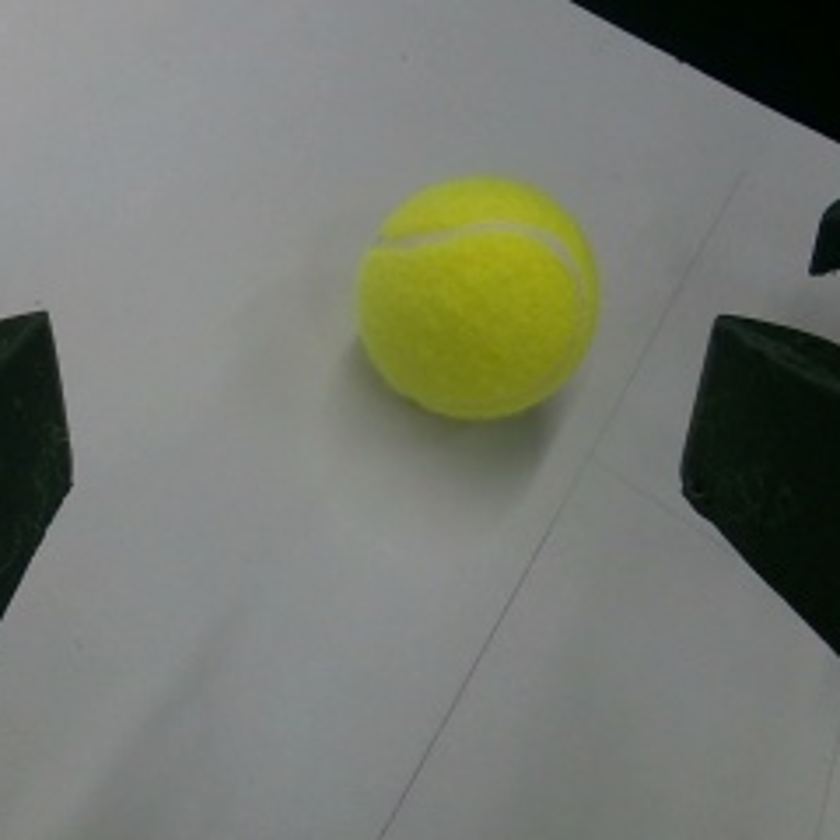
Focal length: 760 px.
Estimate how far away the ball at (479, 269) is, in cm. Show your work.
Physical size ≈ 6.3 cm
Edge pixels: (479, 176), (479, 418)
Size in pixels = 418 − 176 = 242 px
Depth = focal length × physical size / size in pixels = 760 × 6.3 / 242 = 19.8 cm
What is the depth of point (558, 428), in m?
0.240
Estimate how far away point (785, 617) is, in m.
0.220
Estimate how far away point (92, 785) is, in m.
0.162
